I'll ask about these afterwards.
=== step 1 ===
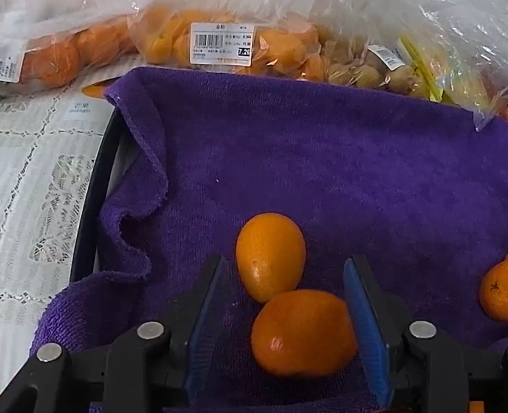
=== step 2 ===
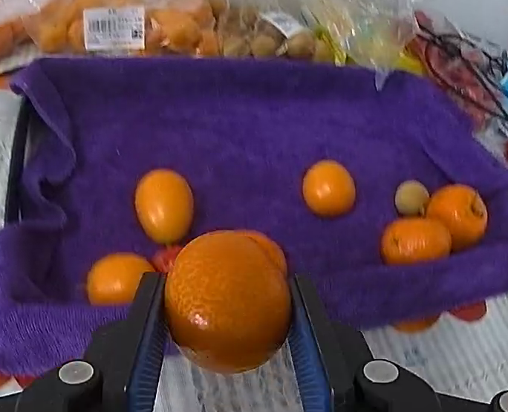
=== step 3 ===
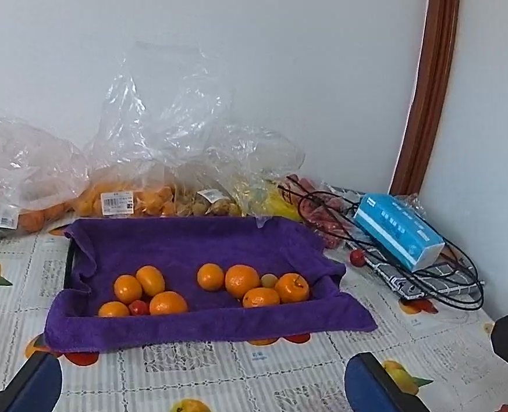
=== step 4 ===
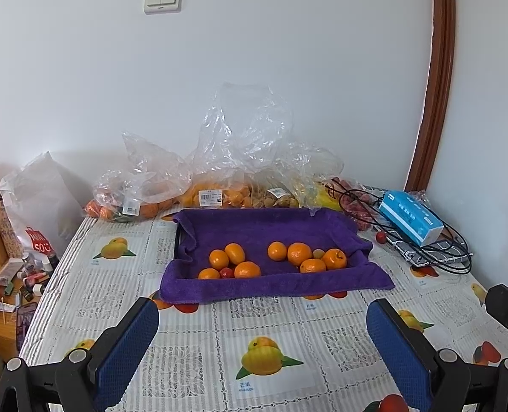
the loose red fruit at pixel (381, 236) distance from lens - 53.4 centimeters
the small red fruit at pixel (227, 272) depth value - 39.6 centimeters
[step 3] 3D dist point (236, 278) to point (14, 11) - 57.5 centimeters
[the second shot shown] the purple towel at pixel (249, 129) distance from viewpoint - 33.9 centimeters
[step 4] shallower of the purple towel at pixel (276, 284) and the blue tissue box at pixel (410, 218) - the purple towel
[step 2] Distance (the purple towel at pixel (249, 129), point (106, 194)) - 12.4 centimeters
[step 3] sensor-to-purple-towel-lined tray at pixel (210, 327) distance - 36.0 centimeters
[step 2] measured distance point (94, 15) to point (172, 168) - 17.1 centimeters
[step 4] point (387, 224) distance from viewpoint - 56.8 centimeters
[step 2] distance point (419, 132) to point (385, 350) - 20.9 centimeters
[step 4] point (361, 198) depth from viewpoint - 63.4 centimeters
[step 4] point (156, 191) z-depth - 48.3 centimeters
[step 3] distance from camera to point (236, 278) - 42.4 centimeters
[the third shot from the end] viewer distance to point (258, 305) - 10.2 centimeters
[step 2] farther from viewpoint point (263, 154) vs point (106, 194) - point (263, 154)
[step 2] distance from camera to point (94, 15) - 34.9 centimeters
